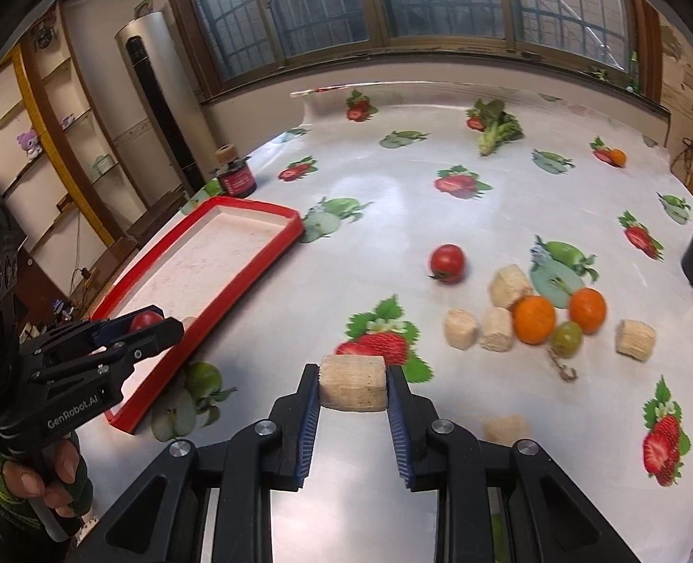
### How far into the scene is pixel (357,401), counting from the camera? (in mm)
approximately 99 millimetres

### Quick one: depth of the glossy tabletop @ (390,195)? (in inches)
approximately 13.7 inches

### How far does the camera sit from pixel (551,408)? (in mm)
approximately 147 millimetres

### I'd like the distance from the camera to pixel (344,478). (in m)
approximately 0.153 metres

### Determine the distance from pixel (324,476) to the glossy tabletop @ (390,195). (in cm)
approximately 30.9 centimetres

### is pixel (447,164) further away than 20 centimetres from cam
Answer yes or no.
yes

